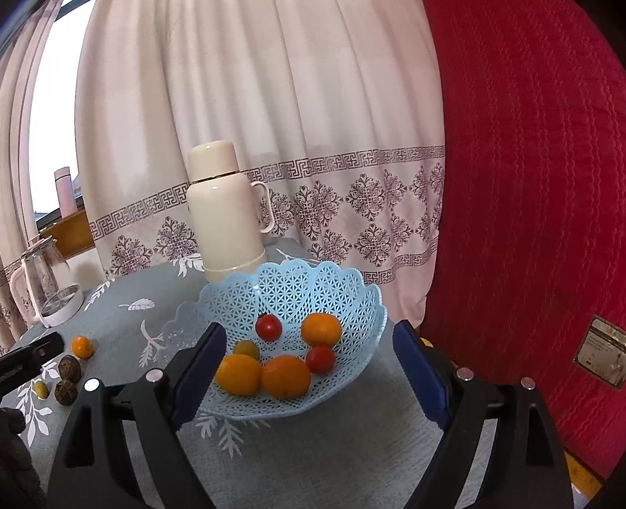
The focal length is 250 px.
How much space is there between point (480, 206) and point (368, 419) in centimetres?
89.3

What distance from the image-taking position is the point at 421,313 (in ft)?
3.380

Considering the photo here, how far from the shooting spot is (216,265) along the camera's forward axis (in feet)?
1.322

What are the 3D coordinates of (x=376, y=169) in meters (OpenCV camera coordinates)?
(0.198, -0.264, 0.717)

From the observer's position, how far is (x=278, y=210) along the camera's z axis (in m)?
0.701

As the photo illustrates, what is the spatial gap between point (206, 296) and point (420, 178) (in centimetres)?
81.0

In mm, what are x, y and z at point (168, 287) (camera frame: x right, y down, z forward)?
(-279, 64, 415)

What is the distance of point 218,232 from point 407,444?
1.254 ft

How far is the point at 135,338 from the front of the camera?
0.272 meters

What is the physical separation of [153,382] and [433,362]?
96 millimetres

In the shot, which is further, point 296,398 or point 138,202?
point 138,202

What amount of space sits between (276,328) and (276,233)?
1.642ft

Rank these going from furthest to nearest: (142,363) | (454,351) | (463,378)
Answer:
(454,351)
(142,363)
(463,378)

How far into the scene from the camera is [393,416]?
0.146 m

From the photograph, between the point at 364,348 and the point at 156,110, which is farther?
the point at 156,110

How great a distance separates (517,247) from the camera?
2.033 feet

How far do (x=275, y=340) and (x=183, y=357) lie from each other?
0.610ft

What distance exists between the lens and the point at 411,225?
33.83 inches

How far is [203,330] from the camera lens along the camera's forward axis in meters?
0.247

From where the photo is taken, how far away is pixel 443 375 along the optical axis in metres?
0.068

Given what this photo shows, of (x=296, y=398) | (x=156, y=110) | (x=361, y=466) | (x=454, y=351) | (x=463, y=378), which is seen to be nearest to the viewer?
(x=463, y=378)

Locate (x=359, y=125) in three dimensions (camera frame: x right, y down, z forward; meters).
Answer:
(0.142, -0.392, 0.666)

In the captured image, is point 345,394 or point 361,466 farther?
point 345,394
